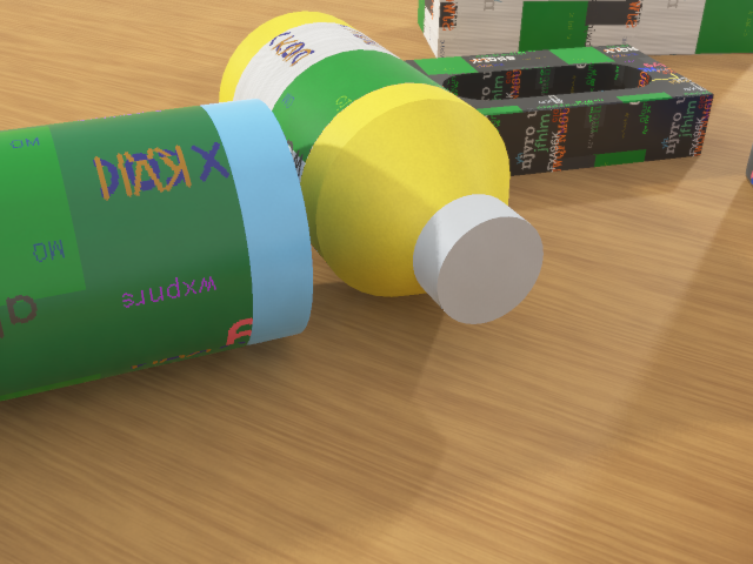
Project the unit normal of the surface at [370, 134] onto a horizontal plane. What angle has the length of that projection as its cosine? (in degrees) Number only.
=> 45
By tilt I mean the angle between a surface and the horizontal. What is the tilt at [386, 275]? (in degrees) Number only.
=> 62
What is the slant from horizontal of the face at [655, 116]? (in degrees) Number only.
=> 90
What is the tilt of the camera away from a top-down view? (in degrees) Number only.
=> 58
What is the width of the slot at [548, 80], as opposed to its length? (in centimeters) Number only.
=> 3.1
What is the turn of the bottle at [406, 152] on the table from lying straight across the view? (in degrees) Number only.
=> 65
